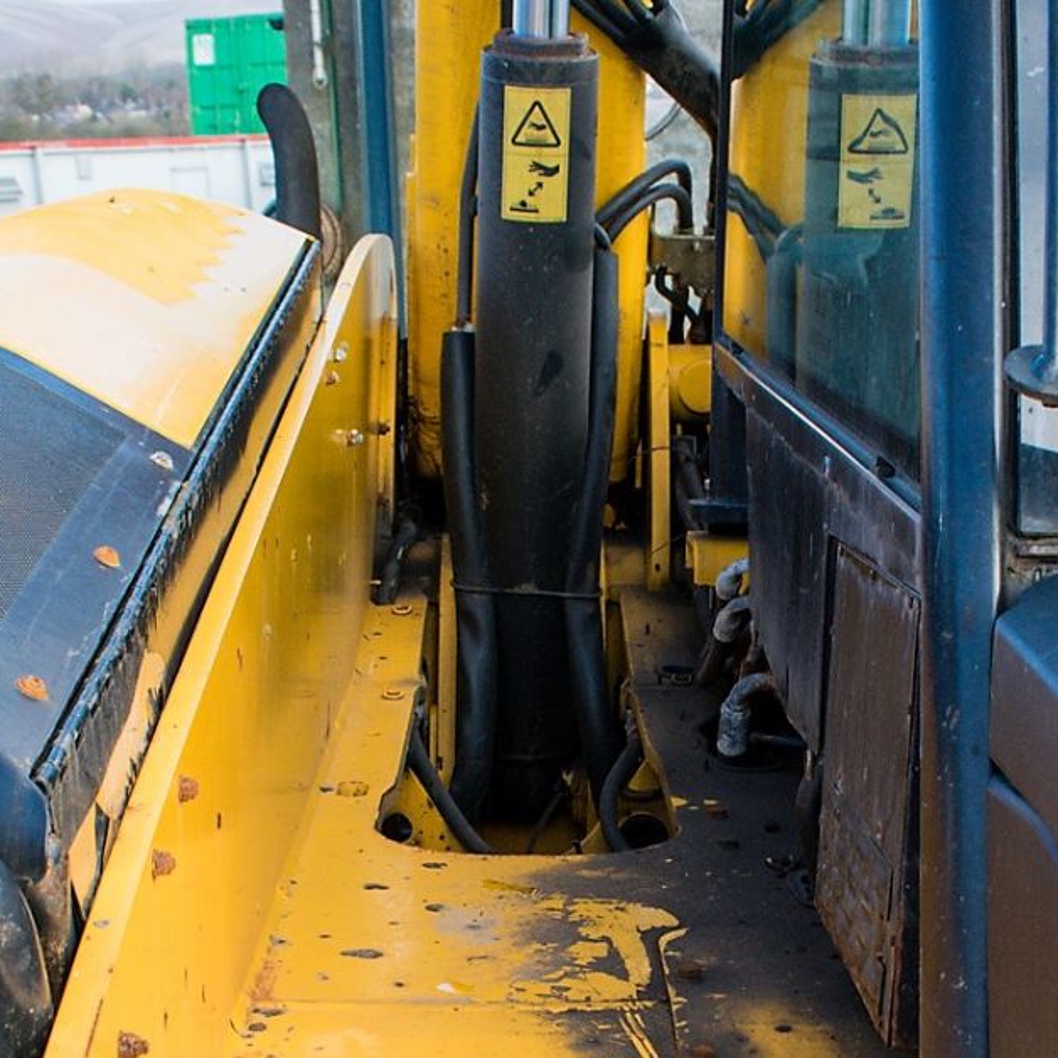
<question>Between the surface at 516,371 and the surface at 1006,273, which is at greater depth?</question>
<answer>The surface at 516,371.</answer>
<question>At what distance from the camera does the black hydraulic hose @ 588,541 appear?</question>
<answer>273 centimetres.</answer>
<question>how far away is the black hydraulic hose @ 588,541 from the surface at 553,673</question>
<answer>14 centimetres.</answer>
<question>Estimate how far from the lens the surface at 553,673 is.</question>
<answer>277 centimetres.</answer>
<question>How far does the surface at 482,459 lie from the point of view of this shot?</question>
<answer>271 centimetres.</answer>
